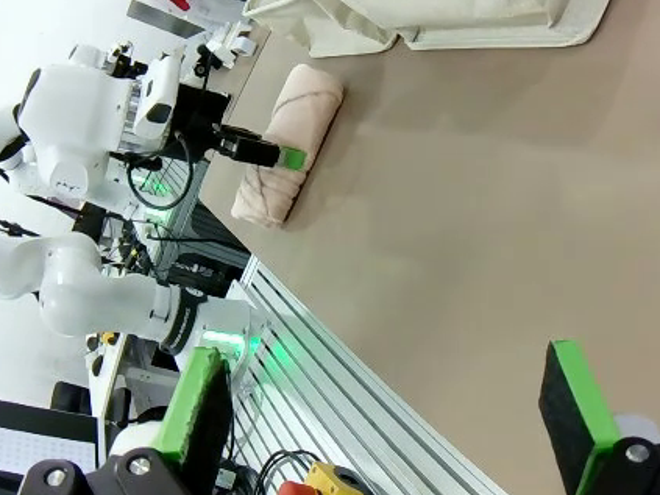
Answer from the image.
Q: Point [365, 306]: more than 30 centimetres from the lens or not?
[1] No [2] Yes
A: 2
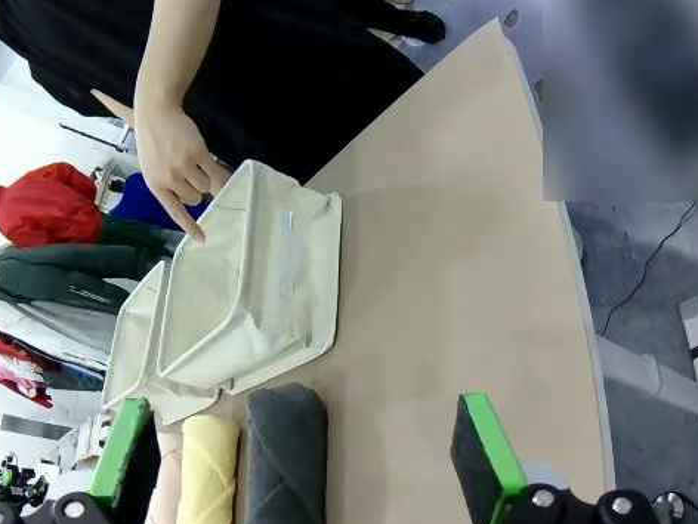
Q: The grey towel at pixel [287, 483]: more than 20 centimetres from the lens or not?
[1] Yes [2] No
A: 1
